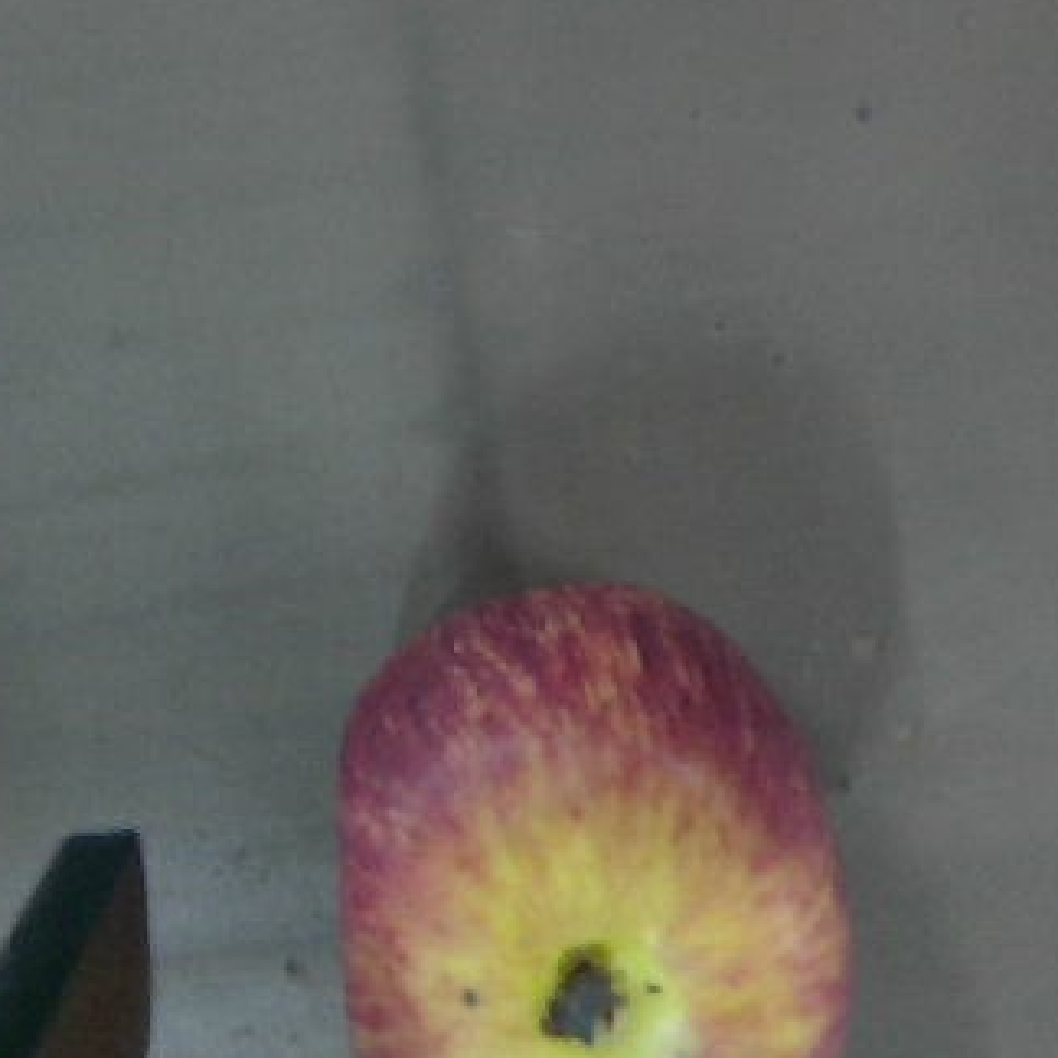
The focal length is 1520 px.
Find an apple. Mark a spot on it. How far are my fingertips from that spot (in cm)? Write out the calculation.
Where the fingertips would meet: at (598, 863), depth ≈ 16.0 cm
Apple: at (592, 873), depth ≈ 16.7 cm
Ahead = object depth - fingertip depth = 16.7 - 16.0 = 0.7 cm
Right of the fingertips ≈ 0.0 cm
Down from the fingertips ≈ 0.4 cm
Straight-line distance = √(ahead² + right² + down²) = √(0.7² + 0.0² + 0.4²) = 0.8 cm
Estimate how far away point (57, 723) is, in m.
0.230
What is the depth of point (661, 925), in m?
0.166
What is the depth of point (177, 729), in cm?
23.0
